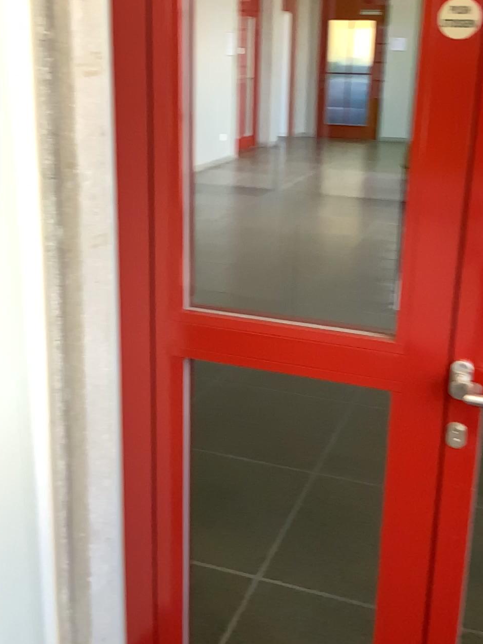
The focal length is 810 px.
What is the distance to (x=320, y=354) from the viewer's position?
4.78 ft

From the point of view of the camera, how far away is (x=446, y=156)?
1252 millimetres

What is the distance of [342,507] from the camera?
291cm

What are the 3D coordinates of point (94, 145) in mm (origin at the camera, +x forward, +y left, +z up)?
(1457, 265, 320)

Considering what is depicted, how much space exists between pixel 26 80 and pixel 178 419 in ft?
2.27

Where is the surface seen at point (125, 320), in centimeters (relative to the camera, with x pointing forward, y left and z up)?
(155, 22, 0)

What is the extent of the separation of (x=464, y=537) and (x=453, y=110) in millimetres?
1106

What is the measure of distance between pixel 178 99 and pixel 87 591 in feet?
3.36

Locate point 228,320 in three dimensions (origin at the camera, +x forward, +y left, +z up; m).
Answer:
(1.52, 0.02, 0.00)

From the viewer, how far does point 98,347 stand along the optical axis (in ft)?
5.18

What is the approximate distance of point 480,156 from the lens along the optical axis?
122cm

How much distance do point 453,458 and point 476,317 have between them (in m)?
0.25

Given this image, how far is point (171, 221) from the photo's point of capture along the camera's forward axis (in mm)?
1462

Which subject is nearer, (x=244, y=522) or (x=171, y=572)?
(x=171, y=572)

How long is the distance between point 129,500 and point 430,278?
76 cm

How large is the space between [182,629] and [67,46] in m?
1.58

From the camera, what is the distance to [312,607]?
2.43 m

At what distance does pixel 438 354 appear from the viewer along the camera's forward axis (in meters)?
1.36

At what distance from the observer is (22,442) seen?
1598 millimetres
